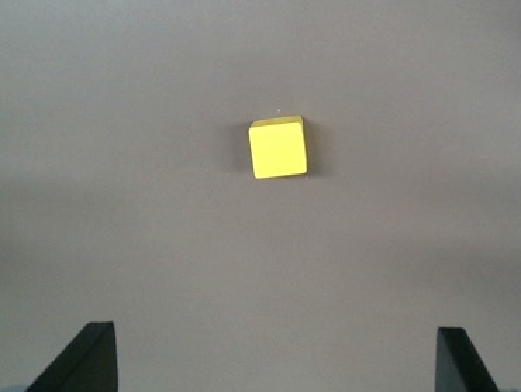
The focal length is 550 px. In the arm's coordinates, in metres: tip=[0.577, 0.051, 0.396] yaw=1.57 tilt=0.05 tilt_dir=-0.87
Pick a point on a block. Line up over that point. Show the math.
Block: pixel (276, 150)
Where the gripper would land: (318, 141)
Error right in the picture ≈ -0.038 m
Error up in the picture ≈ 0.000 m
Picture right, in the arm's axes = (cos(yaw), sin(yaw)) = (cos(1.57), sin(1.57)) = (0.001, 1.000)
Picture up, in the arm's axes = (-sin(yaw), cos(yaw)) = (-1.000, 0.001)
Move = error right × picture right + error up × picture up = -0.038 × (0.001, 1.000) + 0.000 × (-1.000, 0.001) = (0.000, -0.038) m
Target = tip + move = (0.577, 0.051) + (0.000, -0.038) = (0.577, 0.013) m
Length of the move = √(0.000² + (-0.038)²) = 0.038 m
Lined up to begin with (within 0.02 m)? 0.038 ≥ 0.02, so no
